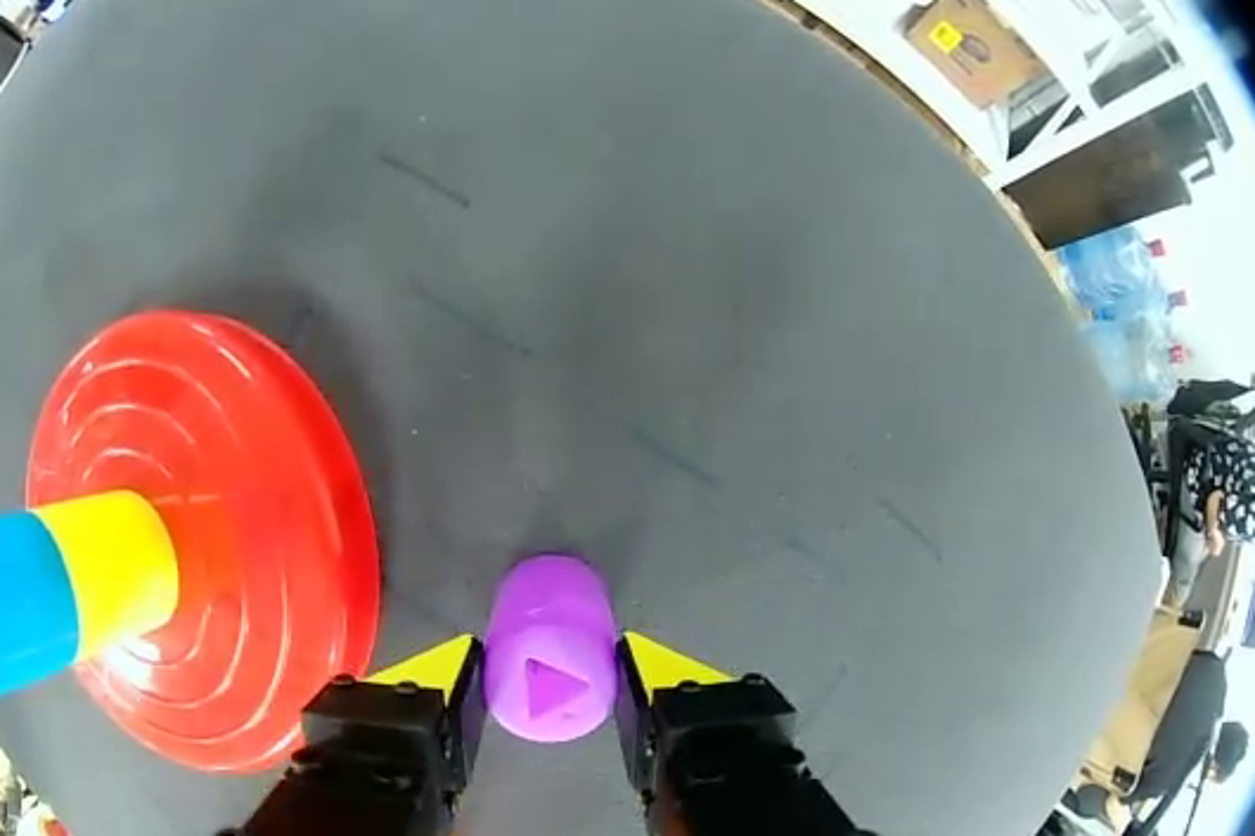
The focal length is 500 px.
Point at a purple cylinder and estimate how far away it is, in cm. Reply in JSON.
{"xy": [550, 640], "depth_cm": 9.3}
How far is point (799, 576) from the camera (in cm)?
15.4
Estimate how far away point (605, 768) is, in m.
0.153
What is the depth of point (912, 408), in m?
0.155
